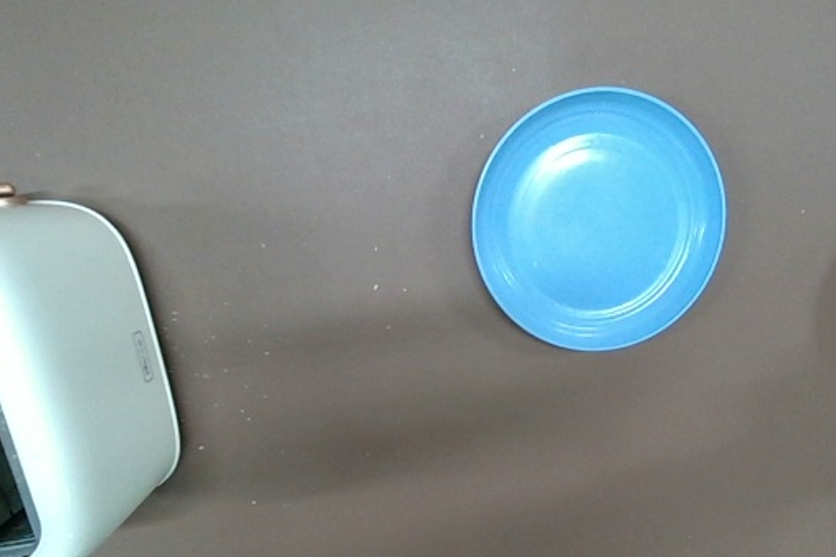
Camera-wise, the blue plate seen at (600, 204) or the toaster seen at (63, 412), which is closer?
toaster
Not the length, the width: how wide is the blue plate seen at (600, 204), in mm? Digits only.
195
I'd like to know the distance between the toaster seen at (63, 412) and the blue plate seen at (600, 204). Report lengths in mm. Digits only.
389
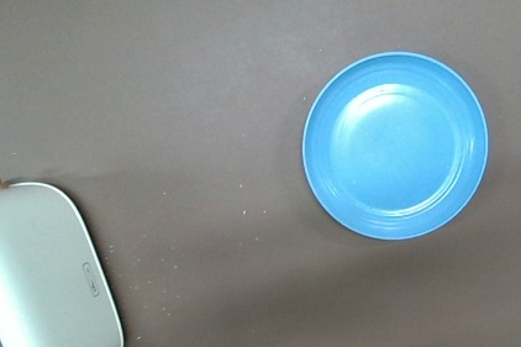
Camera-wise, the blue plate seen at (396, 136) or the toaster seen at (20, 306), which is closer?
toaster
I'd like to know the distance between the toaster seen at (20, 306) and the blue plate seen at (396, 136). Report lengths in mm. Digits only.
391
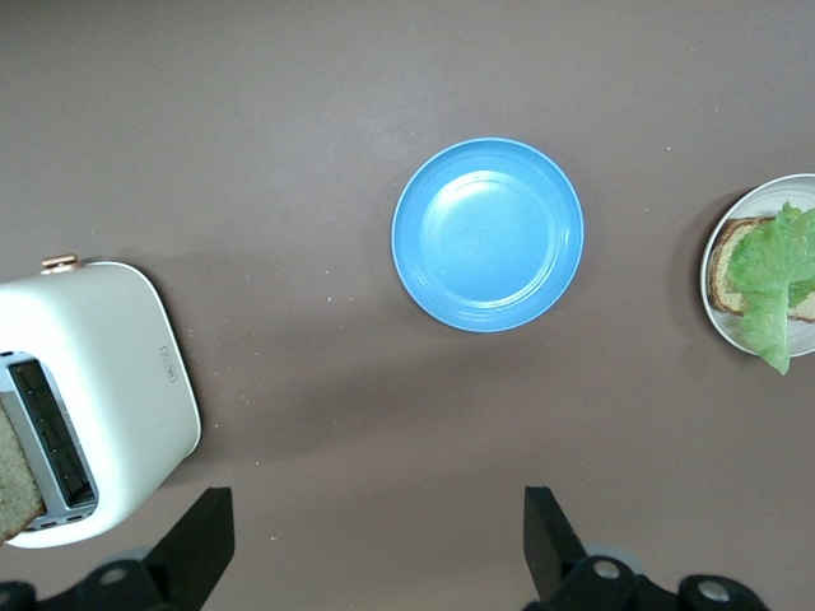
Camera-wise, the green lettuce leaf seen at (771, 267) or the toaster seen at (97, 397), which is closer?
toaster
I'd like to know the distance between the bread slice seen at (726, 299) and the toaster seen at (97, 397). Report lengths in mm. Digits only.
609
